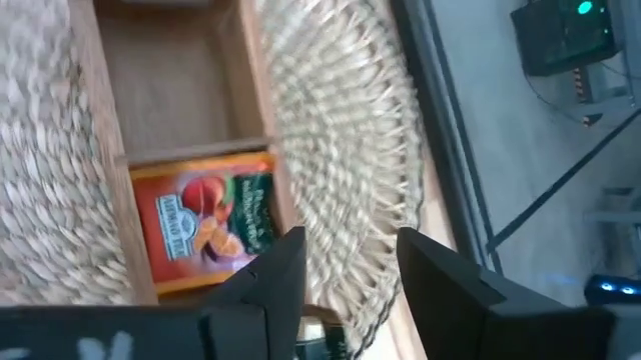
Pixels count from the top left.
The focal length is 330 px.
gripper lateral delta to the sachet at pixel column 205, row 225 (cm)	6.4 to the left
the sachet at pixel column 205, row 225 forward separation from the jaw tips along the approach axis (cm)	3.6
